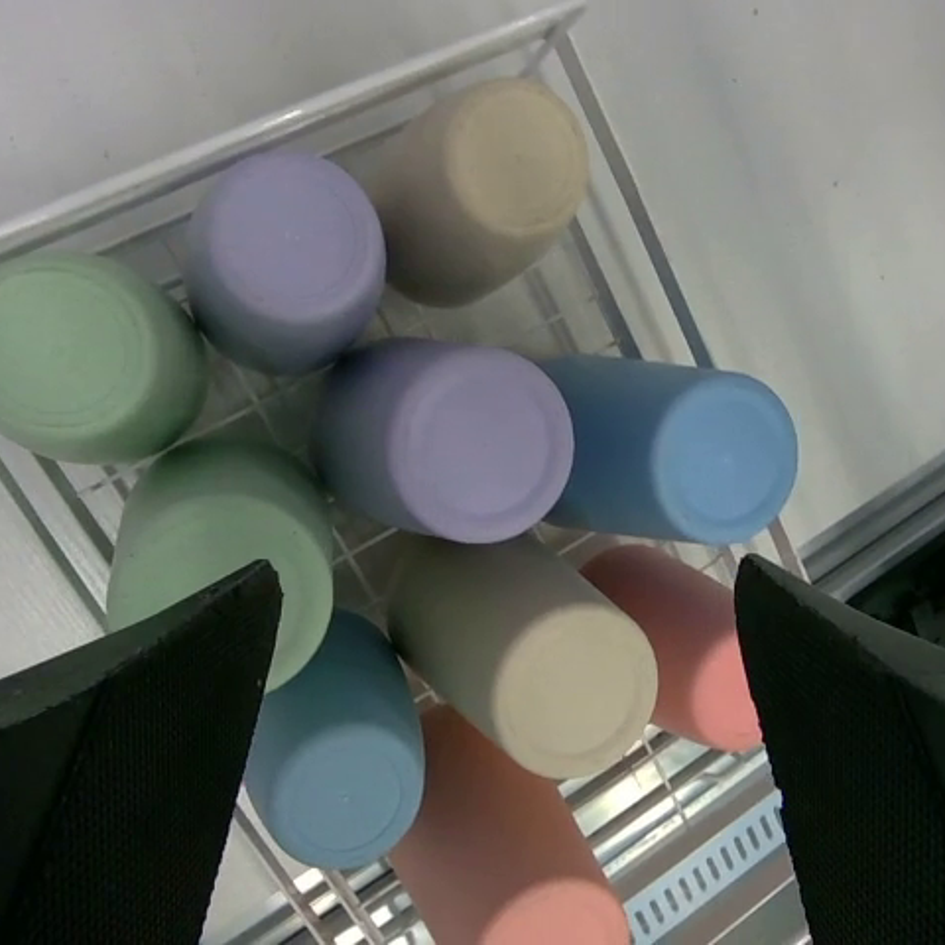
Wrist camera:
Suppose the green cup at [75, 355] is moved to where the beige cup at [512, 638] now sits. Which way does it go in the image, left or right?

right

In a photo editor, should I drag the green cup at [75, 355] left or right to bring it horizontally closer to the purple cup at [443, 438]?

right

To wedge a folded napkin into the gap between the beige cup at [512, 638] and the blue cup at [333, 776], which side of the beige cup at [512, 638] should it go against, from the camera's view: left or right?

left

